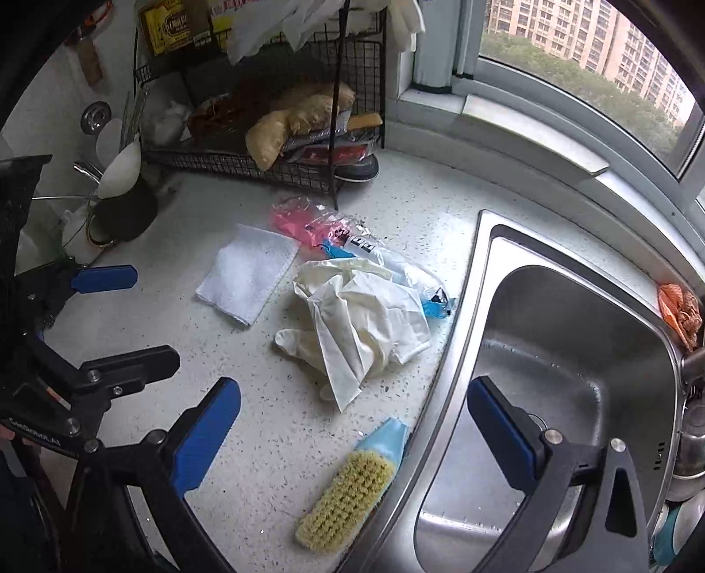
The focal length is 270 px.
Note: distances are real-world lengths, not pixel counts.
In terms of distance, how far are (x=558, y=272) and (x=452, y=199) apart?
151 mm

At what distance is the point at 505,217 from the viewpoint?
264 mm

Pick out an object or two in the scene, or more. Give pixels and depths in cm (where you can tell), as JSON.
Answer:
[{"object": "orange rag", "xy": [680, 313]}, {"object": "folded white paper towel", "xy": [249, 273], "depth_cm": 23.6}, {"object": "yellow-bristled scrub brush", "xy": [353, 488], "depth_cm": 13.4}, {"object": "steel sink", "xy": [570, 353], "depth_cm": 32.0}]

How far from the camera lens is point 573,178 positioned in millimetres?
232

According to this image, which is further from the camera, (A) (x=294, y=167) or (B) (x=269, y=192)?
(B) (x=269, y=192)

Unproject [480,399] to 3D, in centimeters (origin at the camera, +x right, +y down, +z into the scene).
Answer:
(4.9, 4.3, 8.9)

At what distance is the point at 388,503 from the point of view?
0.143m

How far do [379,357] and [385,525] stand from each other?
12.8 cm

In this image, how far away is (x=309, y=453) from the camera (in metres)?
0.168

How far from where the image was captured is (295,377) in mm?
197

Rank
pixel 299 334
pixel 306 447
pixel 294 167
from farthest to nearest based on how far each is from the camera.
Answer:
pixel 294 167
pixel 299 334
pixel 306 447

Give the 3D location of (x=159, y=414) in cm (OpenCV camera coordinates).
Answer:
(-17.6, 11.3, 17.8)

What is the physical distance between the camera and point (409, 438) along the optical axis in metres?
0.170

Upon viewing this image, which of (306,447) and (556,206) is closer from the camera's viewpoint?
(306,447)

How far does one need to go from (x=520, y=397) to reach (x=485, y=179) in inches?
12.93

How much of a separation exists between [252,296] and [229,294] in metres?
0.023

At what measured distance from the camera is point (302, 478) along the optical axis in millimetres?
158

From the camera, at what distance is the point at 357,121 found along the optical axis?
266 millimetres
